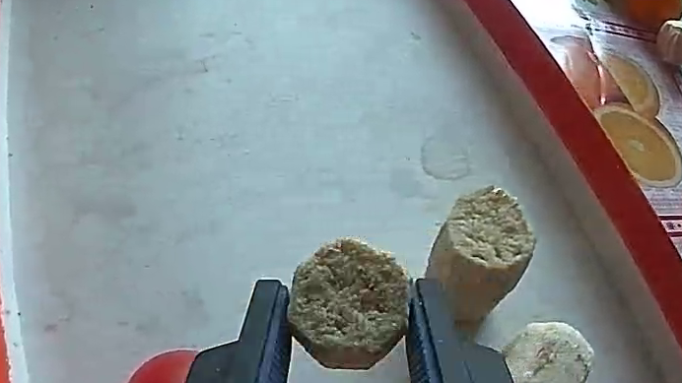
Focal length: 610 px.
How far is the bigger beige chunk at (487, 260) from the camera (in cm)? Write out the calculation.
True size: about 2.6 cm
Opposite edges: (439, 232), (519, 279)
Apparent size = sqrt((519 - 439)^2 + (279 - 232)^2) = 93 px
Depth = focal length * true size / apparent size = 610 * 2.6 / 93 = 17.1 cm
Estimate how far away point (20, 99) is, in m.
0.199
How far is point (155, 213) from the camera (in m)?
0.184
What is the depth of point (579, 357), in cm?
15.1
